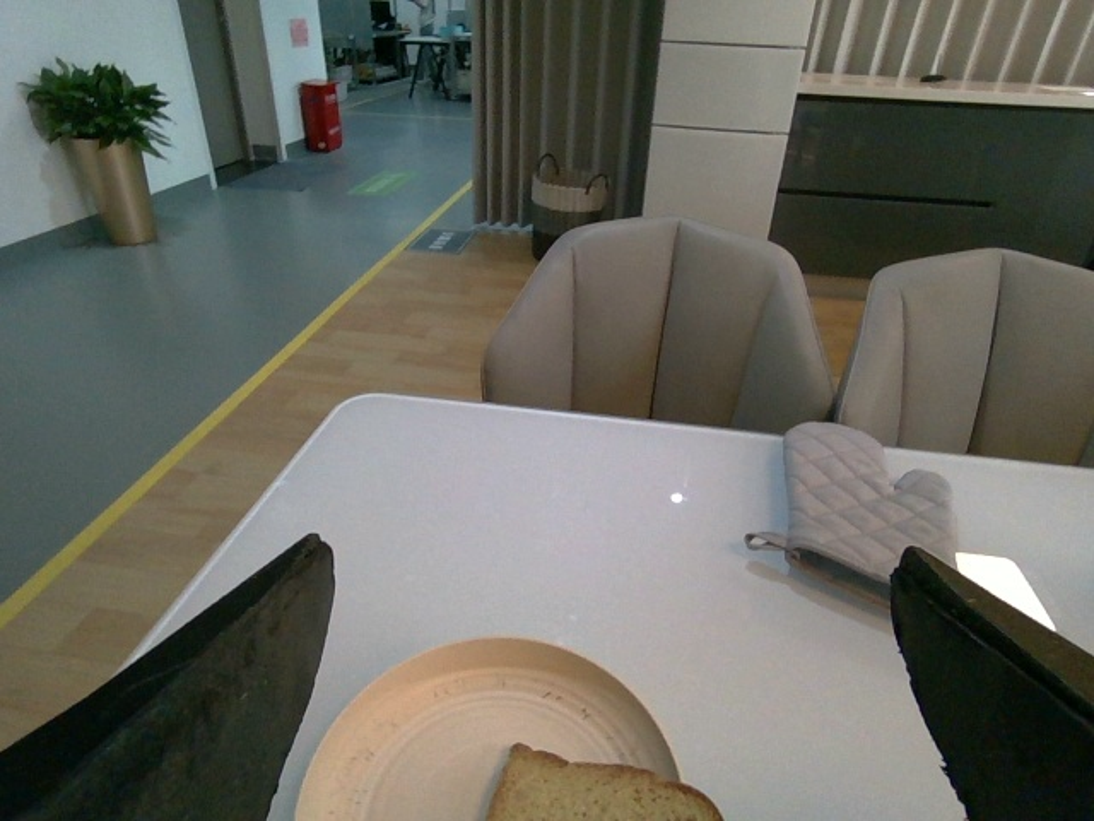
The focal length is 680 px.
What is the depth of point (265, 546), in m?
0.610
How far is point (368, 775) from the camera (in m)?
0.420
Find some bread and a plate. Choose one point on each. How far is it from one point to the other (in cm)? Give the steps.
Bread: at (541, 787), depth ~ 39.6 cm
Plate: at (416, 751), depth ~ 43.5 cm
Offset in the image plane ~ 8.0 cm
Depth offset = 43.5 - 39.6 = 3.9 cm
Distance = sqrt(offset in the image plane**2 + depth offset**2) = sqrt(8.0**2 + 3.9**2) = 8.9 cm
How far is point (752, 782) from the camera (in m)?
0.422
